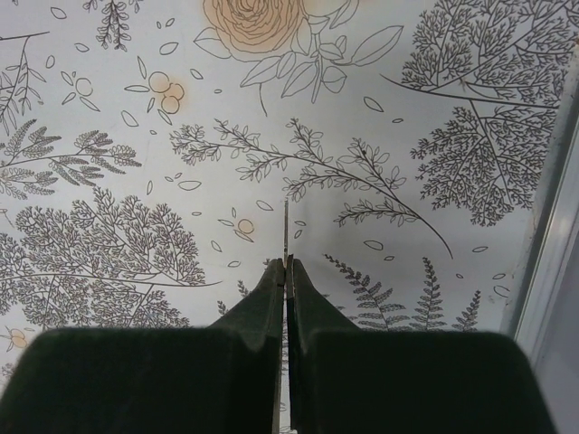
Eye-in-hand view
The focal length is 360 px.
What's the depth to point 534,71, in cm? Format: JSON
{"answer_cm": 12.3}
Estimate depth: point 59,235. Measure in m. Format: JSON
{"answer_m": 0.188}
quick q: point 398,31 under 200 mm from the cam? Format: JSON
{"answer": true}
